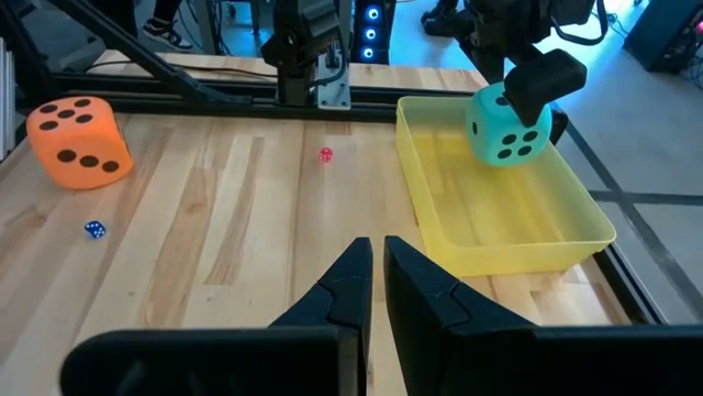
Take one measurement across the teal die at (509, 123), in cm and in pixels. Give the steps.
Physical size ≈ 9.5 cm
Opposite edges: (467, 123), (551, 123)
Apparent size = 551 − 467 = 84 px
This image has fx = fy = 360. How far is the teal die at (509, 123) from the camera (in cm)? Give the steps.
Depth = focal length × physical size ÷ apparent size = 360 × 9.5 ÷ 84 = 40.7 cm
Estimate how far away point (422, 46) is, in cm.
263.6
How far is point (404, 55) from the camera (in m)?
2.520
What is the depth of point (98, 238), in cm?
38.1
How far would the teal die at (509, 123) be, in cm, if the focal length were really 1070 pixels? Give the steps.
Depth = focal length × physical size ÷ apparent size = 1070 × 9.5 ÷ 84 = 121.0 cm
